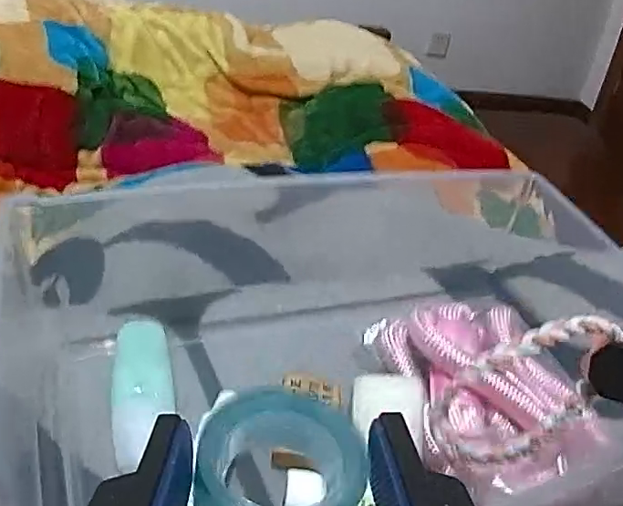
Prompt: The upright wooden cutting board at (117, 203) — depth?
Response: Not found.

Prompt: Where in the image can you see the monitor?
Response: Not in view.

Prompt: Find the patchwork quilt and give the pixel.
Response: (120, 110)

